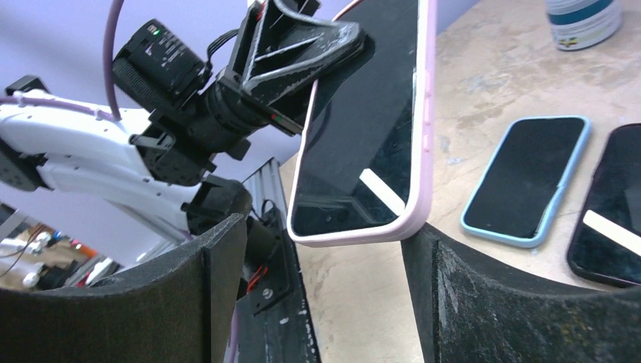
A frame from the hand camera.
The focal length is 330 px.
can u tell if the light-blue case at pixel (521, 242) is left or right of gripper
right

how far do I still have to push forward to be even with the light-blue case at pixel (521, 242)
(Unit: millimetres) Number only.
56

How distant is the pink case at pixel (408, 223) from the gripper fingertips, in millimetres? Number only.
46

For alignment with the dark-cased phone at pixel (604, 259), what lateral step should the arm take, in millimetres? Number only. Positive means right.
202

the depth at the dark-cased phone at pixel (604, 259), in millimetres? Number only.
234

